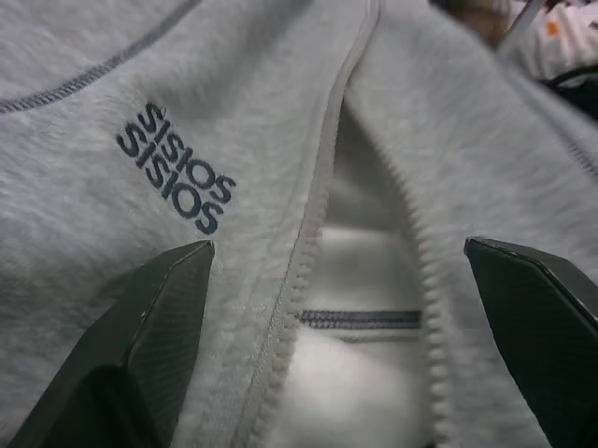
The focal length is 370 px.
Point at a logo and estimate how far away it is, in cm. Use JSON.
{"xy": [179, 175], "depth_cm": 10.9}
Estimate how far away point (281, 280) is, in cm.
10.3
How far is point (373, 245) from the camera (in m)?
0.121
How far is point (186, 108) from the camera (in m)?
0.120
